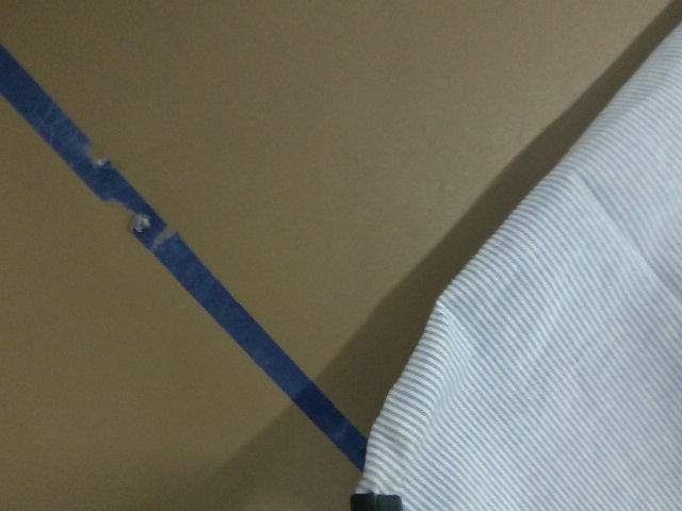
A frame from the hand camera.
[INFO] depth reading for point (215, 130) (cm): 16.7
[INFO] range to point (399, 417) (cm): 16.8
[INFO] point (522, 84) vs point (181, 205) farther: point (522, 84)
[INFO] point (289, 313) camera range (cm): 17.9
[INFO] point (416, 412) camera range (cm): 16.8
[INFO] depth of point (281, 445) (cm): 18.3
